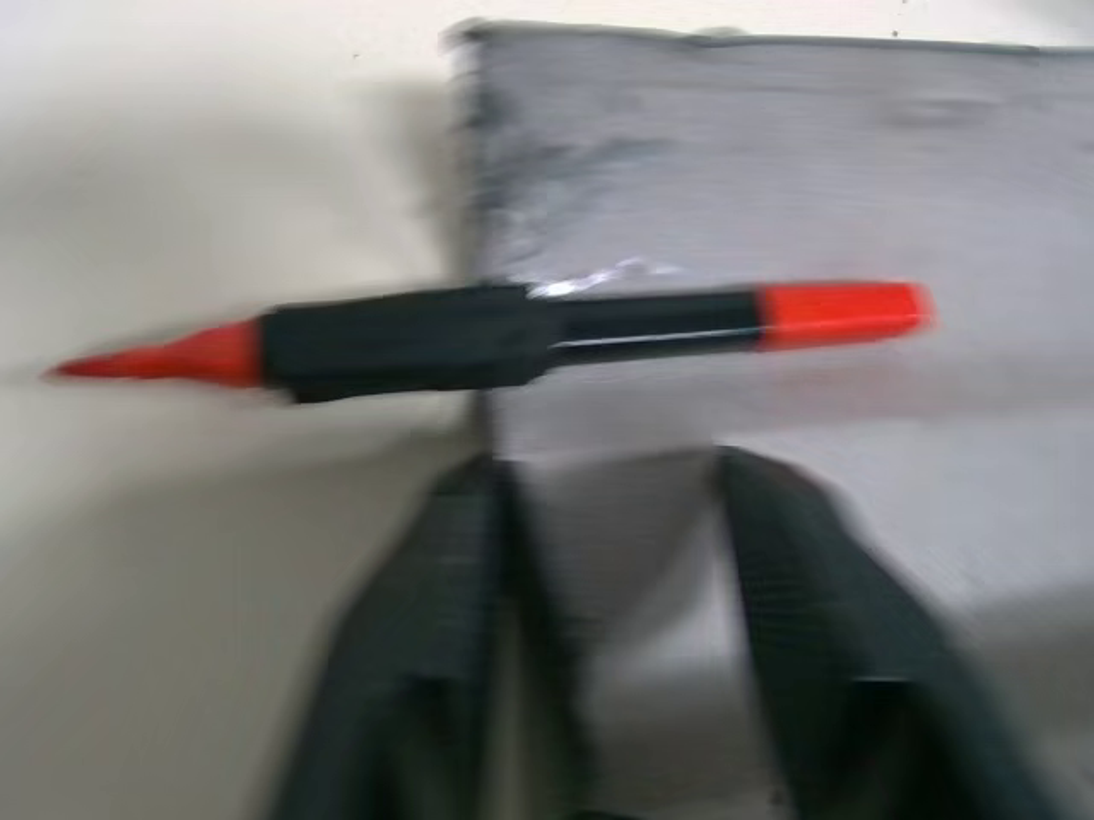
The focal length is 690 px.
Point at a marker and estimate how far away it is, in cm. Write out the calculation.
Pixel: (511, 333)
Edges: (57, 377), (925, 295)
Span in pixels = √((925 - 57)² + (377 - 295)²) = 872 px
Physical span ≈ 14.2 cm
Depth = focal length · physical span / span in pixels = 690 · 14.2 / 872 = 11.2 cm
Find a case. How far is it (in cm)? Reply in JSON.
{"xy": [770, 190], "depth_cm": 12.3}
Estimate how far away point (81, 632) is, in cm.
9.5
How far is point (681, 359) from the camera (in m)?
0.110
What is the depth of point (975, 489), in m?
0.111
